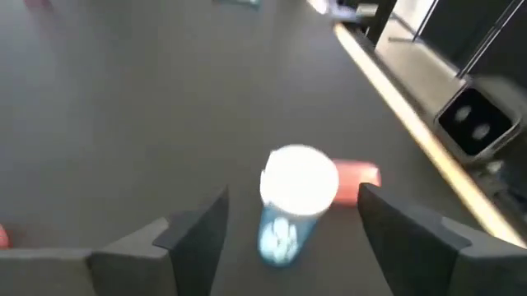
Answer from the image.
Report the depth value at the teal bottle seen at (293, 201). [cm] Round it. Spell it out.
ten centimetres
